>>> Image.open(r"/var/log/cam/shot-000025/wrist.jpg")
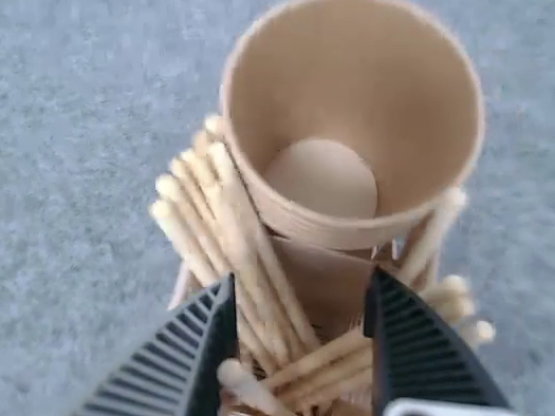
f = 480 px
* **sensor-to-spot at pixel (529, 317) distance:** 24.9 centimetres
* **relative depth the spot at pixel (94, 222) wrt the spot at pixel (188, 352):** 17.9 centimetres
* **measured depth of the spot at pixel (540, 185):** 26.4 centimetres
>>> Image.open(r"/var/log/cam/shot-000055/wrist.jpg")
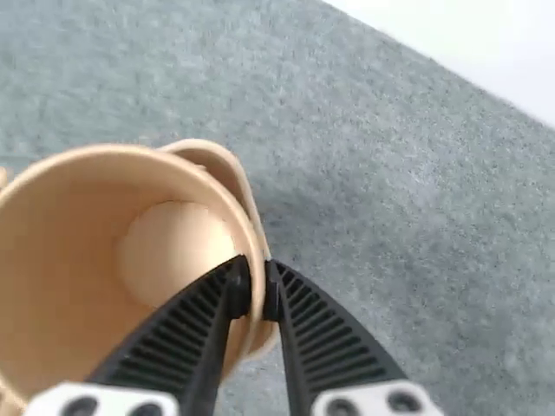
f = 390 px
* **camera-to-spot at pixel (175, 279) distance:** 19.4 centimetres
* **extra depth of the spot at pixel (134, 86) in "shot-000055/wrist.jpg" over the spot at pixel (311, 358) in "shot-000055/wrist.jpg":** 22.8 centimetres
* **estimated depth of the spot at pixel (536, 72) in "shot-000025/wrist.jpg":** 27.9 centimetres
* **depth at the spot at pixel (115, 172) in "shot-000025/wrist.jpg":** 28.3 centimetres
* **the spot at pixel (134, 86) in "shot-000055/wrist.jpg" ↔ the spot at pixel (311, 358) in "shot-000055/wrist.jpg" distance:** 28.7 centimetres
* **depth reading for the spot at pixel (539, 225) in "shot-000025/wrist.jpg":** 25.9 centimetres
